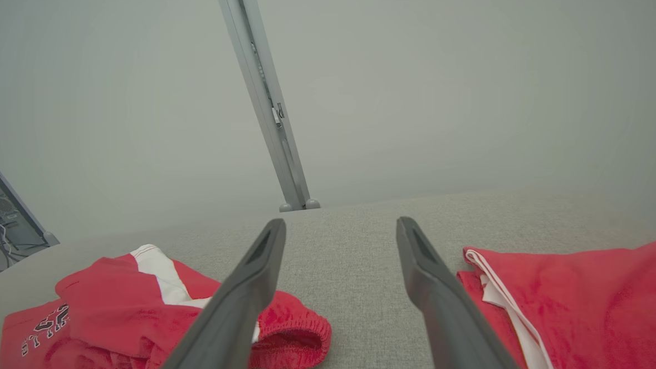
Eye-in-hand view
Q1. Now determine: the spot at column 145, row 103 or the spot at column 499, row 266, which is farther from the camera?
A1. The spot at column 145, row 103 is farther.

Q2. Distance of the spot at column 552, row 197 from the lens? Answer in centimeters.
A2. 34.9 cm.

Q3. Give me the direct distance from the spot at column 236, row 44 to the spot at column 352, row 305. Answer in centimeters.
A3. My estimate is 59.5 cm.

